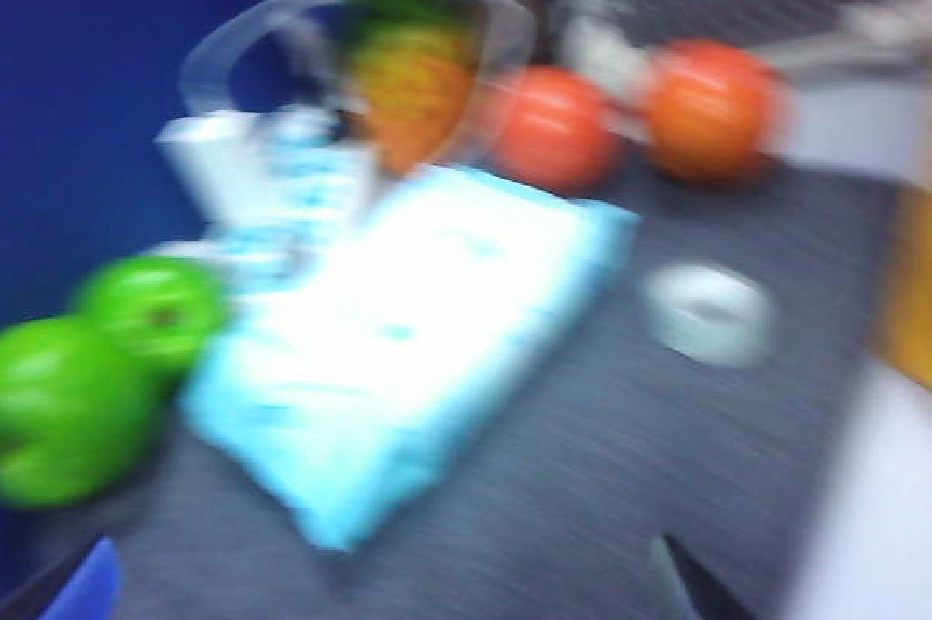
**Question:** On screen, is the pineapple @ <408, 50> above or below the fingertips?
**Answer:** Above.

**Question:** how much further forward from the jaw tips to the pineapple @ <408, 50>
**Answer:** 416 mm.

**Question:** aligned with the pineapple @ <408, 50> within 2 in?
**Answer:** Yes.

